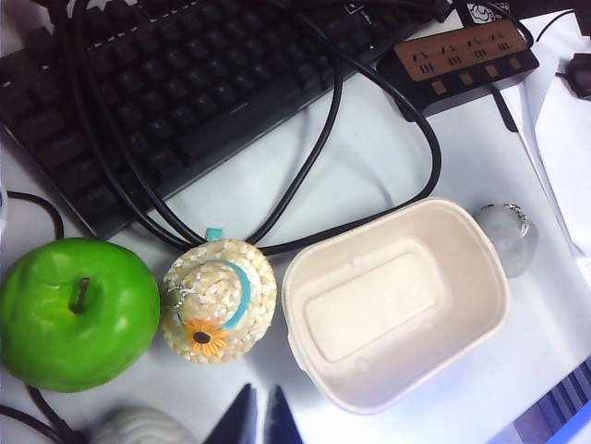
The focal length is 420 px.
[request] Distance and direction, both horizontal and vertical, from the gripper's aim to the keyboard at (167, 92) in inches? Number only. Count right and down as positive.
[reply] (-3.5, -0.6)
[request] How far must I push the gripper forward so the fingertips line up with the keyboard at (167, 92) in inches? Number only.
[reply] 9.3
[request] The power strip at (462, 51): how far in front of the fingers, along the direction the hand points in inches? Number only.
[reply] 16.2
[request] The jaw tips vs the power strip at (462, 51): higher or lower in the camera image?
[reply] lower
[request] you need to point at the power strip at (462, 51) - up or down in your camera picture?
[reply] up
